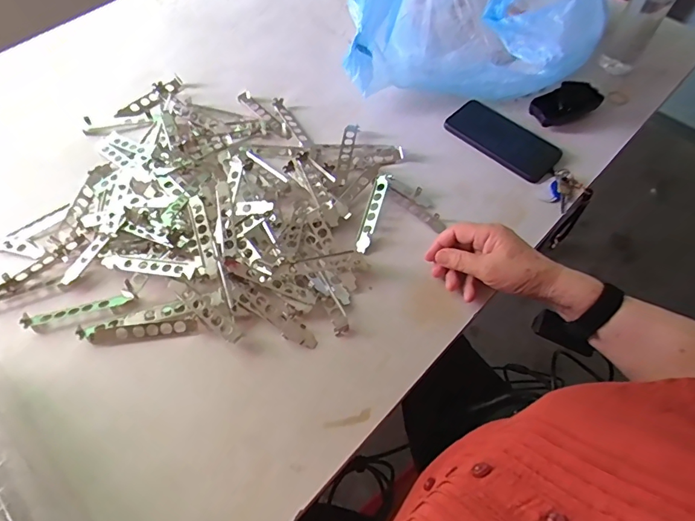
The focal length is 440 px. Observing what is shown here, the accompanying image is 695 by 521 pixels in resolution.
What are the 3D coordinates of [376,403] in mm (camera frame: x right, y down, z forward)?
(31, 151, 466)

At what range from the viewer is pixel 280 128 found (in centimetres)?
67.3

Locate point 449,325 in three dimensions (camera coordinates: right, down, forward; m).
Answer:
(0.117, 0.075, 0.510)

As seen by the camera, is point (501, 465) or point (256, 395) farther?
point (256, 395)

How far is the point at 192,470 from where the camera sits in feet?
1.446

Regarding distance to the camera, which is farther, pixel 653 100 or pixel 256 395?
pixel 653 100

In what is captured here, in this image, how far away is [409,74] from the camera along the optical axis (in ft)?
2.265

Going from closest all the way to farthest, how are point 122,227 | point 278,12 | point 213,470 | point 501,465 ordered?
point 501,465 → point 213,470 → point 122,227 → point 278,12

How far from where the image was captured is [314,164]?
2.041 feet

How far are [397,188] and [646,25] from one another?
463mm

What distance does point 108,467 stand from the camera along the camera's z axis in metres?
0.440

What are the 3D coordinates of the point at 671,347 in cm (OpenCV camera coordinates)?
(31.3, 8.4, 42.8)

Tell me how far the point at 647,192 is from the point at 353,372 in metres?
1.242

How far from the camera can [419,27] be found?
71.5 centimetres

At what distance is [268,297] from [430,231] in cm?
22.3

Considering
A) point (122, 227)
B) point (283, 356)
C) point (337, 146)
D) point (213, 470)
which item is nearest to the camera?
point (213, 470)

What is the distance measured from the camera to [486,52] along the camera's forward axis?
68.8 cm

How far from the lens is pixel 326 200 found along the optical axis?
0.584m

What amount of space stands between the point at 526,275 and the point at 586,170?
244 mm

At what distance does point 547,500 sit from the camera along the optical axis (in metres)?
0.251

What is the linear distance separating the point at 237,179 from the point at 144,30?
1.526 ft

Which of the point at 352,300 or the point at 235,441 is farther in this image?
the point at 352,300

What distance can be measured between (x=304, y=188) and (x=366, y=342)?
230 millimetres
